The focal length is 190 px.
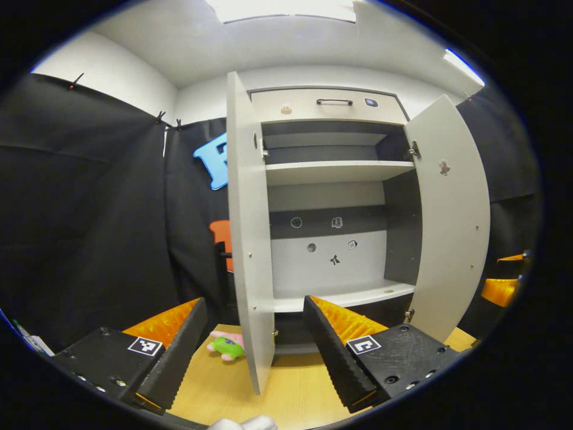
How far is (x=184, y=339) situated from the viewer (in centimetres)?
7.6

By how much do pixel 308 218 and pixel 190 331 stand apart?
27.12 inches

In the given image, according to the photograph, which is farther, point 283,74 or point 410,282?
point 283,74

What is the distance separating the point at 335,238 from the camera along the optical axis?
0.759 m

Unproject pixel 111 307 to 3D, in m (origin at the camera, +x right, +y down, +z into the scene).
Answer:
(-0.706, 0.448, 0.445)

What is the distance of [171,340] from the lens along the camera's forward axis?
0.069 meters

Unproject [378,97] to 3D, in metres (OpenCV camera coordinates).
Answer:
(0.339, -0.452, 0.485)

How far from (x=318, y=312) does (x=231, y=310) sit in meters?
0.966

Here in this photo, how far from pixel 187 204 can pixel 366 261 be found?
910mm

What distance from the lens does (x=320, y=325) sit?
10.4 cm

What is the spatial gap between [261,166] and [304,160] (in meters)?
0.380

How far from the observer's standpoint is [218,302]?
0.872 m

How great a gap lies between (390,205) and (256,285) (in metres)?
0.653

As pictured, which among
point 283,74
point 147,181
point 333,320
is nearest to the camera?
point 333,320

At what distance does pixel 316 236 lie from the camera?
2.492 feet

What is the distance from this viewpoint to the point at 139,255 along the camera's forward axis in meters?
0.656

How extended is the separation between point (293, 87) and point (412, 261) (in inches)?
29.23

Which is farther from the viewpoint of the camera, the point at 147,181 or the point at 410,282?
the point at 147,181

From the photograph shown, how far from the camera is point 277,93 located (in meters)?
0.480

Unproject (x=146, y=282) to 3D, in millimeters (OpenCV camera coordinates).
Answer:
(-633, 358, 656)

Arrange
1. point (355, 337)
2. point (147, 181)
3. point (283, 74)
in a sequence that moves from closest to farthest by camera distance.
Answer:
point (355, 337) < point (147, 181) < point (283, 74)

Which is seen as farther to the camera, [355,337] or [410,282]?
[410,282]

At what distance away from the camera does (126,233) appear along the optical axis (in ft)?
1.990
